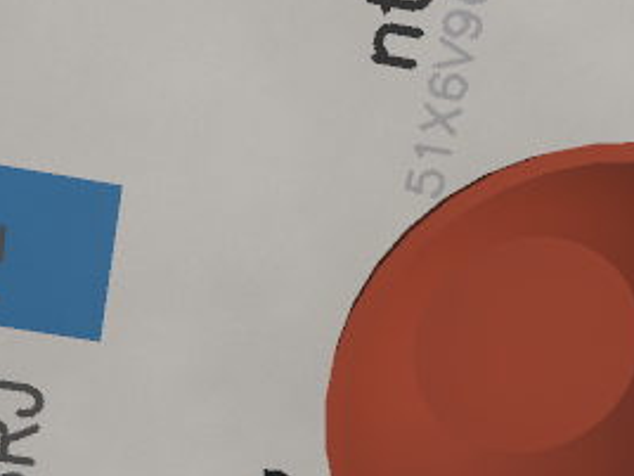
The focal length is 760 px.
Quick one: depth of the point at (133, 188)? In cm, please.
14.9 cm from the camera.
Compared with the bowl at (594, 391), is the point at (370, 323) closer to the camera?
Yes.
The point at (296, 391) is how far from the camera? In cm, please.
About 16.4 cm from the camera.
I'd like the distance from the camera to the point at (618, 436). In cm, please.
It's 16.7 cm away.
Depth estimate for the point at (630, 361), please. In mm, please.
Depth: 166 mm.
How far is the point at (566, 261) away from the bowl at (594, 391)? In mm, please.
Best guess: 30 mm.
